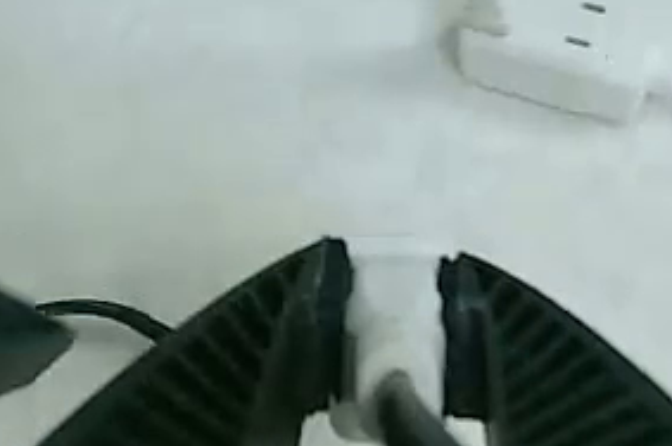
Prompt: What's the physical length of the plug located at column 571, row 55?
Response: Approximately 5.3 centimetres.

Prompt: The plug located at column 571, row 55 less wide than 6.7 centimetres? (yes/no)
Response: Yes.

